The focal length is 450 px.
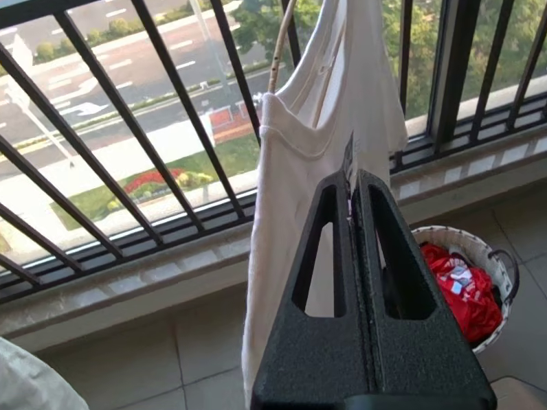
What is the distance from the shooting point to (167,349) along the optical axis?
1504mm

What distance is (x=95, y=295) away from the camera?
140.2cm

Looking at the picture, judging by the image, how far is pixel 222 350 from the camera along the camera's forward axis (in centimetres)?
147.6

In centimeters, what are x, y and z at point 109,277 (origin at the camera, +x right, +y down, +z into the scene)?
(-50.7, 22.5, 143.2)

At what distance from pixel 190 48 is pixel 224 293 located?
89.5cm

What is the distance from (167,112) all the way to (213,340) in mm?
790

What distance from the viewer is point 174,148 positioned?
3.844ft

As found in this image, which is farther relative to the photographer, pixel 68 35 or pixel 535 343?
pixel 535 343

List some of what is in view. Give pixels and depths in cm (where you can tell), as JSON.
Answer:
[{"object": "hanging garment", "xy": [310, 150]}, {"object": "laundry basket", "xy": [493, 253], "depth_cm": 116.2}]

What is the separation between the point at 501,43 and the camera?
106.6 cm

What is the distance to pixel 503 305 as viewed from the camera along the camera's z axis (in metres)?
1.09

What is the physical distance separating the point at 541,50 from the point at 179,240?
1181 mm

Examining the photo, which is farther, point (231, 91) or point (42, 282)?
point (42, 282)

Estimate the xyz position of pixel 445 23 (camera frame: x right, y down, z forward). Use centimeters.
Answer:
(41.2, -43.5, 103.0)

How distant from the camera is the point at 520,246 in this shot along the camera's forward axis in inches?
59.37

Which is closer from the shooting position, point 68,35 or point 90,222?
point 68,35

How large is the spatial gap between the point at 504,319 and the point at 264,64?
2.796ft

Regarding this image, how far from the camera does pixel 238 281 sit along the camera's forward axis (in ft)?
5.06
